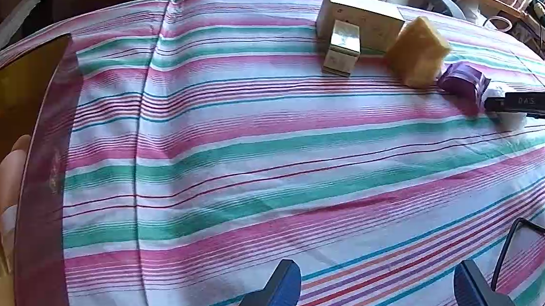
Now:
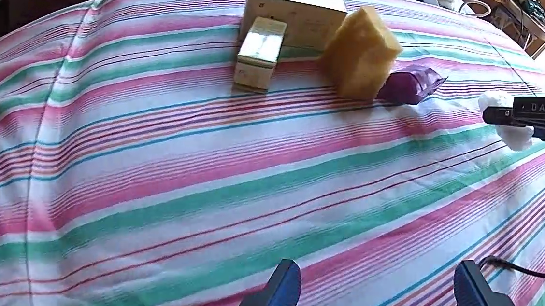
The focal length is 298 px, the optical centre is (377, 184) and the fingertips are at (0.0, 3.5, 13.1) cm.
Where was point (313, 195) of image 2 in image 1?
[394, 146]
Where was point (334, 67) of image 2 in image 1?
[399, 62]
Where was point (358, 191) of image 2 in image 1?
[425, 147]
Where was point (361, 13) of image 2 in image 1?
[419, 20]
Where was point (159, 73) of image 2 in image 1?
[259, 54]
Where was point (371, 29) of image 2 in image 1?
[428, 33]
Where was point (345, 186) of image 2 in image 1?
[415, 142]
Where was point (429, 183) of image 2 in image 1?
[475, 149]
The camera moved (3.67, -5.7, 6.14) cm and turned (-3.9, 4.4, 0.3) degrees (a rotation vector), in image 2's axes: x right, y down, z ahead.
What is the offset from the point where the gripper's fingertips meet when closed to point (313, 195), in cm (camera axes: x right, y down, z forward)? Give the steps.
Match in image 1: (394, 146)
Lens distortion: small
Corrected for the turn = (394, 146) rotated by (3.9, -4.4, -0.3) degrees = (371, 125)
Disparity in y = 125 − 195 = -70 px
Pixels from centre = 125 − 184 = -59 px
Depth = (focal length × move down − pixels from centre × move ahead) ÷ disparity = (298 × (-5.7) − (-59) × 6.14) ÷ (-70) = (-1698.6 − (-362.26)) ÷ (-70) = -1336.34 ÷ (-70) = 19.1 cm
Right of the camera = (x − centre x) × depth ÷ focal length = (313 − 377) × 19.1 ÷ 298 = -4.1 cm
Down from the camera = (y − centre y) × depth ÷ focal length = (195 − 184) × 19.1 ÷ 298 = 0.7 cm
Offset = (right, down, depth) − fingertips = (-4.1, 0.7, 19.1) − (0.0, 3.5, 13.1) = (-4.1, -2.8, 6.0) cm
Between the fingers? no
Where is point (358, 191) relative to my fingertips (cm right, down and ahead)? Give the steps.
Match in image 1: (425, 147)
Lens distortion: small
Corrected for the turn = (425, 147) rotated by (3.9, -4.4, -0.3) degrees = (402, 126)
Disparity in y = 126 − 191 = -65 px
Pixels from centre = 126 − 184 = -58 px
Depth = (focal length × move down − pixels from centre × move ahead) ÷ disparity = (298 × (-5.7) − (-58) × 6.14) ÷ (-65) = (-1698.6 − (-356.12)) ÷ (-65) = -1342.48 ÷ (-65) = 20.7 cm
Right of the camera = (x − centre x) × depth ÷ focal length = (358 − 377) × 20.7 ÷ 298 = -1.3 cm
Down from the camera = (y − centre y) × depth ÷ focal length = (191 − 184) × 20.7 ÷ 298 = 0.5 cm
Offset = (right, down, depth) − fingertips = (-1.3, 0.5, 20.7) − (0.0, 3.5, 13.1) = (-1.3, -3.0, 7.6) cm
Between the fingers? no
